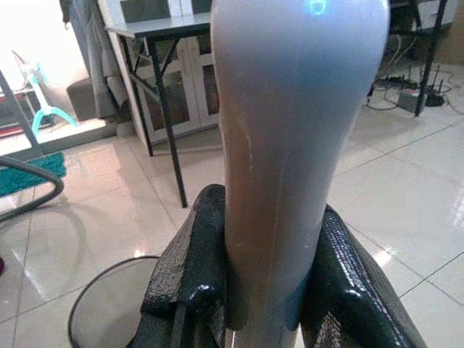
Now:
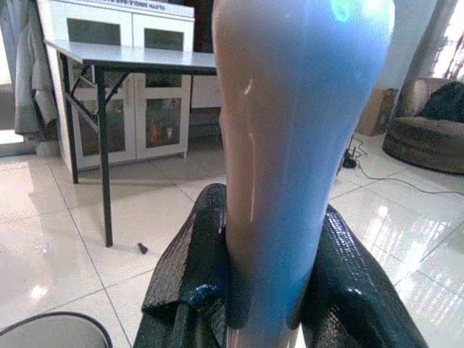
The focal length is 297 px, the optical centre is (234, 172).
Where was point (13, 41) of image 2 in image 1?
[83, 35]
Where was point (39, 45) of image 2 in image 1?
[102, 33]
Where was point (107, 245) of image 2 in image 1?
[183, 206]
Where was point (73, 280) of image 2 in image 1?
[159, 237]
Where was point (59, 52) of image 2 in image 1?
[118, 35]
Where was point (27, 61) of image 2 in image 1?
[96, 51]
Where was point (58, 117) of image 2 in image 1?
[128, 98]
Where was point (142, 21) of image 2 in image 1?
out of view
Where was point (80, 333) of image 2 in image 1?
hidden
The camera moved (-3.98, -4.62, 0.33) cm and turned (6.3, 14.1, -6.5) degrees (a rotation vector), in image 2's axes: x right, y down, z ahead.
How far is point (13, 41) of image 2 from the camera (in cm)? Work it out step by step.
Match in image 1: (83, 35)
Lens distortion: small
Corrected for the turn = (83, 35) rotated by (-6.3, -14.1, 6.5) degrees = (5, 32)
Disparity in y = 32 - 41 = -9 px, too small to triangulate
Depth by eye ~ 141.1 cm
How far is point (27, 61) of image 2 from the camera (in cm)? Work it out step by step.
Match in image 1: (96, 51)
Lens distortion: small
Corrected for the turn = (96, 51) rotated by (-6.3, -14.1, 6.5) degrees = (18, 52)
Disparity in x = 18 - 27 = -9 px, too small to triangulate
Depth by eye ~ 140.0 cm
